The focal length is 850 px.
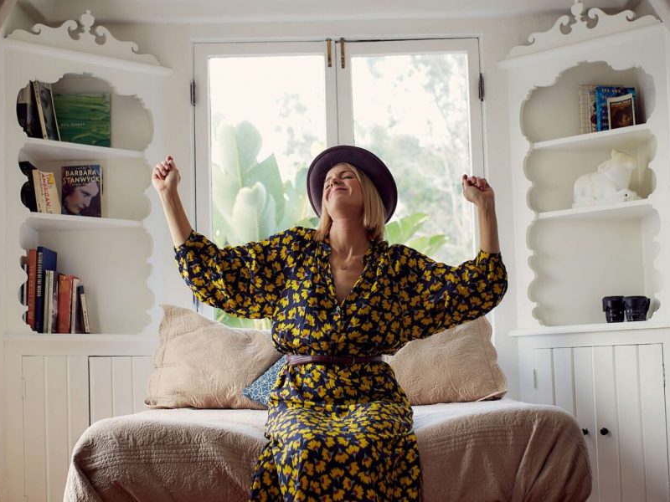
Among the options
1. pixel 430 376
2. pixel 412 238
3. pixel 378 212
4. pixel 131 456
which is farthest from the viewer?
pixel 412 238

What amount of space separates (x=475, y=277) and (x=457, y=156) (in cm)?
156

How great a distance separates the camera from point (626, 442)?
3.57 metres

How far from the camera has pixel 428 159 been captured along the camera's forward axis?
4050 millimetres

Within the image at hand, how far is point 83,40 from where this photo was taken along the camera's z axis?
3818 mm

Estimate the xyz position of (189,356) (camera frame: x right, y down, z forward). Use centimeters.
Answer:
(-59, 43, 345)

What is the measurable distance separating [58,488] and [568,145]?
2.72 m

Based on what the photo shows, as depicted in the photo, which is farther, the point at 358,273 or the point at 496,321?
the point at 496,321

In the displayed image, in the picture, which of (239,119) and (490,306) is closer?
(490,306)

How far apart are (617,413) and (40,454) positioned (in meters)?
2.45

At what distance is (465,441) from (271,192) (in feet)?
6.34

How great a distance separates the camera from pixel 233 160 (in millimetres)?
4012

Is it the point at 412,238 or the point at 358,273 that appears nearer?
the point at 358,273

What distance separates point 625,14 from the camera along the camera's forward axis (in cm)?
376

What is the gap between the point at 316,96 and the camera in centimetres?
405

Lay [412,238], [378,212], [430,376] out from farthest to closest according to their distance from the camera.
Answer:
[412,238], [430,376], [378,212]

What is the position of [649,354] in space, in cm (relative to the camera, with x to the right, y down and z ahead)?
(131, 43, 355)

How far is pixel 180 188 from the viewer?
12.9 ft

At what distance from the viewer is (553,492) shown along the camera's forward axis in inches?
93.6

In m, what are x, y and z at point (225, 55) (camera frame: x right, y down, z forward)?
(-0.52, -0.93, 4.02)

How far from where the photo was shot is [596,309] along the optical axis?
4.02 metres

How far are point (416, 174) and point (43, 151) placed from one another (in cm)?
172

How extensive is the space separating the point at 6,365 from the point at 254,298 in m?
1.53
